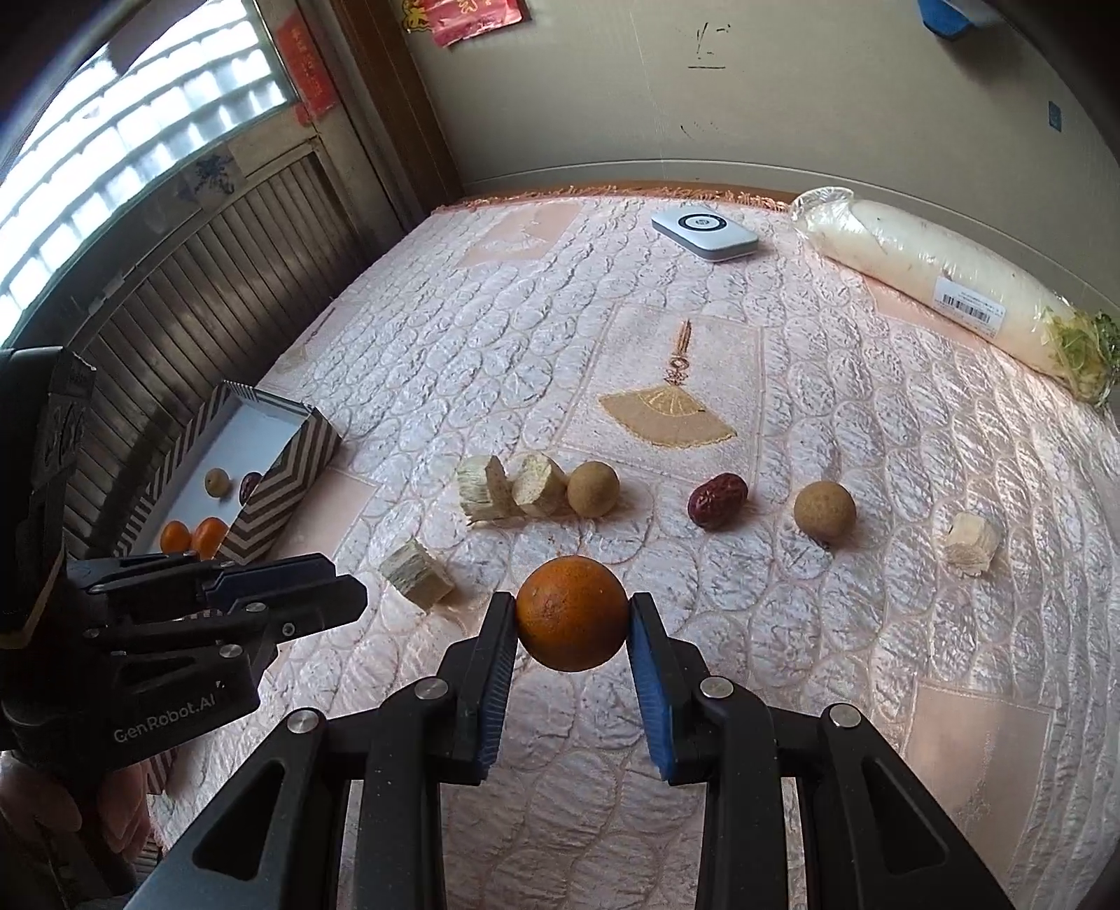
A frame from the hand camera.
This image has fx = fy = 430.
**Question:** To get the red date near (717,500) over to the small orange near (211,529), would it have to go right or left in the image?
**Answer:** left

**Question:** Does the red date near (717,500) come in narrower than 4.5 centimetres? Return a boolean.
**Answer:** true

